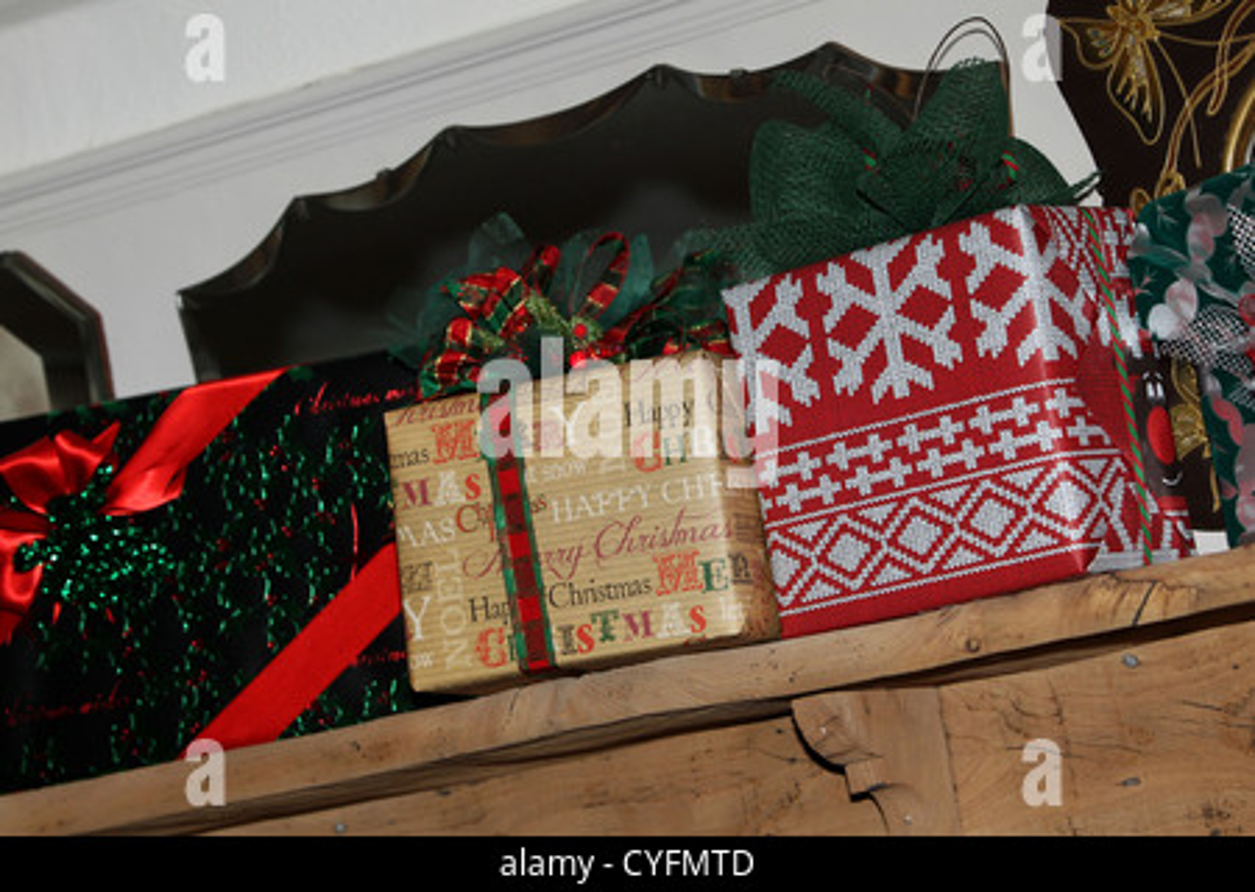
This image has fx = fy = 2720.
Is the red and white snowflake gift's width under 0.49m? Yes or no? Yes.
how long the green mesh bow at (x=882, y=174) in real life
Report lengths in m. About 0.23m.
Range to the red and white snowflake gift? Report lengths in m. About 1.48m.
